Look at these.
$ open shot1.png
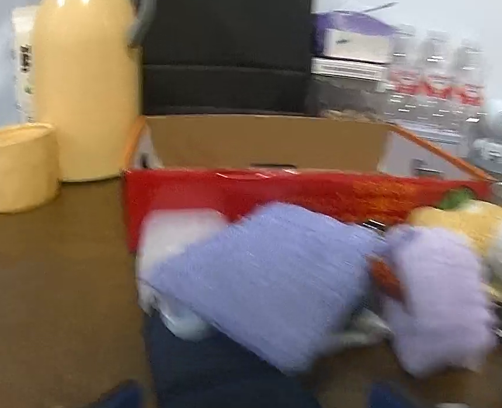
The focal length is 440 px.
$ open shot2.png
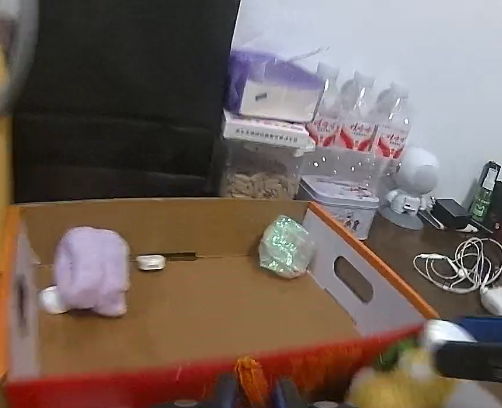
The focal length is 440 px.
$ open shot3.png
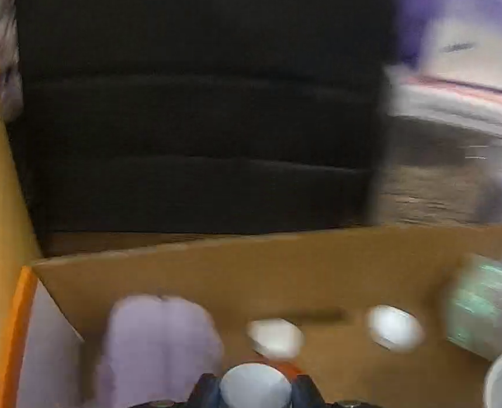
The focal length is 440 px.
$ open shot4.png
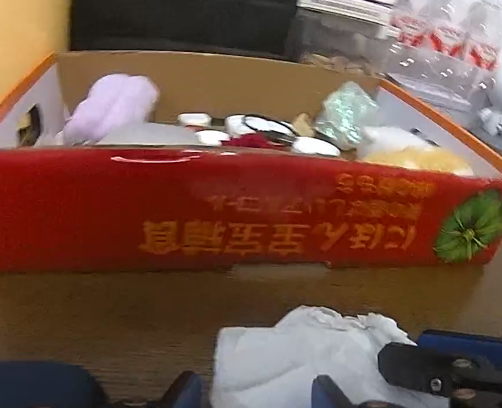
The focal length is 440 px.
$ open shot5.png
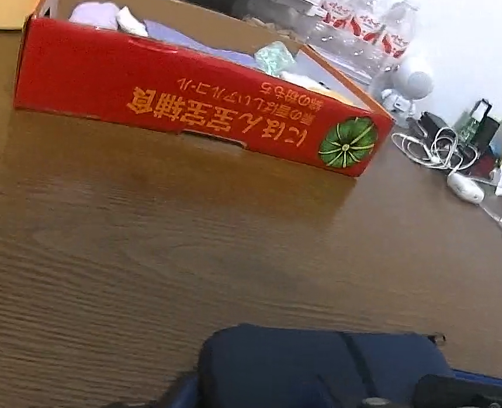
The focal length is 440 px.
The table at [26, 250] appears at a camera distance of 18.0 centimetres.
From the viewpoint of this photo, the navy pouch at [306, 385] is 14.6 centimetres away.
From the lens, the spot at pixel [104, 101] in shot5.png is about 29.3 centimetres away.
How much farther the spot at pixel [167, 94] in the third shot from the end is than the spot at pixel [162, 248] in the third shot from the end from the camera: 6.8 centimetres.
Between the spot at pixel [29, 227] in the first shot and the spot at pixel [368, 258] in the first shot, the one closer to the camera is the spot at pixel [368, 258] in the first shot.
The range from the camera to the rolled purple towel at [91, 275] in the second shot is 33.2 centimetres.
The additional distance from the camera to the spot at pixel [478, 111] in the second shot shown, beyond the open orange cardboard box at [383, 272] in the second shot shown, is 33.0 centimetres.
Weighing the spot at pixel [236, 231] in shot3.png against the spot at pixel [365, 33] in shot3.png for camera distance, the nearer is the spot at pixel [365, 33] in shot3.png.
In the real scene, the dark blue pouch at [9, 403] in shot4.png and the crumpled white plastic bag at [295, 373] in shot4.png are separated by 10.2 centimetres, point to point.
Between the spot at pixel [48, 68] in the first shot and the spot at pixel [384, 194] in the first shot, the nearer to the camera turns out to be the spot at pixel [384, 194] in the first shot.
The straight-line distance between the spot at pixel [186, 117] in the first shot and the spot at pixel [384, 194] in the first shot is 26.8 centimetres.
